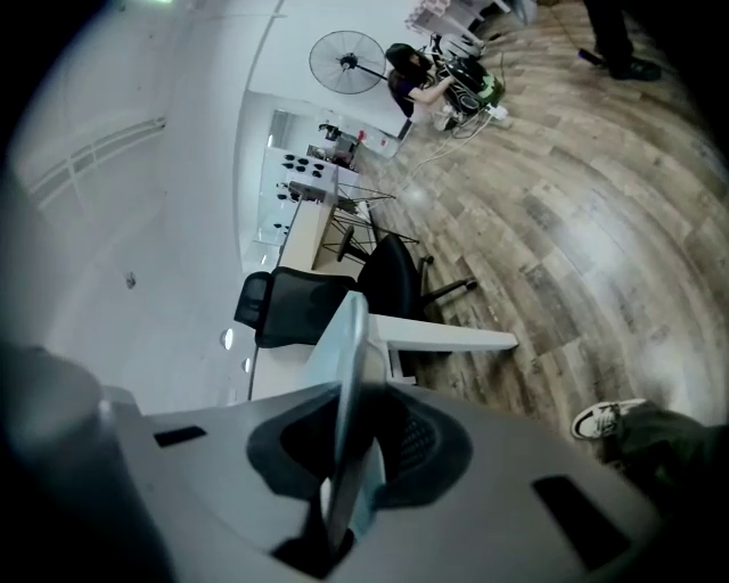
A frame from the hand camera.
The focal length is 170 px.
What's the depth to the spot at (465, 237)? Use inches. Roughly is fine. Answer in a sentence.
The spot at (465, 237) appears at a camera distance of 36 inches.
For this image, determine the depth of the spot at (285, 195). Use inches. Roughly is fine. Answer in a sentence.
The camera sees the spot at (285, 195) at a depth of 154 inches.
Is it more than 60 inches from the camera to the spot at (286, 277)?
No
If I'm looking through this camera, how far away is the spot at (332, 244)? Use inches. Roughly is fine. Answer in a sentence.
The camera sees the spot at (332, 244) at a depth of 52 inches.
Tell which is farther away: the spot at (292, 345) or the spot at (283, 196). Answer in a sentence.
Comparing the spot at (283, 196) and the spot at (292, 345), the more distant object is the spot at (283, 196).
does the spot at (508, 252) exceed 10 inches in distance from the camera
Yes
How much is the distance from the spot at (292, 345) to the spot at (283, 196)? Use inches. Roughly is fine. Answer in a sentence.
A string stretched from the spot at (292, 345) to the spot at (283, 196) would measure 177 inches.
